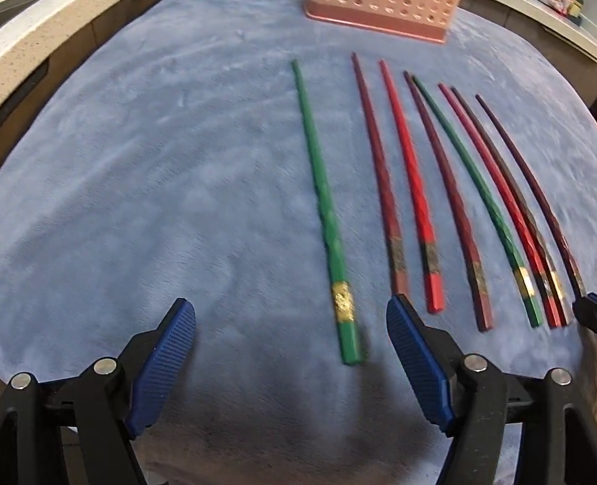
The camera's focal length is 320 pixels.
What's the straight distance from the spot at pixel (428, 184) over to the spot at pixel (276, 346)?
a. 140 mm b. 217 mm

a.

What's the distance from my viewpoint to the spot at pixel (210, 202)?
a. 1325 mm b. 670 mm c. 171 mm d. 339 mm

c.

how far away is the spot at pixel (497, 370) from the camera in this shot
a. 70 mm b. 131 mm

a.

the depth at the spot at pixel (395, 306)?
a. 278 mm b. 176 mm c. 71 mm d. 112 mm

d.

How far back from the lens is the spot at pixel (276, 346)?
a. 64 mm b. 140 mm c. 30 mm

b.

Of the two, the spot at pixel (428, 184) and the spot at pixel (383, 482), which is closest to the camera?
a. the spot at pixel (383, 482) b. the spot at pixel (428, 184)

a.

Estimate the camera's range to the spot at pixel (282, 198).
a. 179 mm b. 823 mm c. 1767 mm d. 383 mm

a.

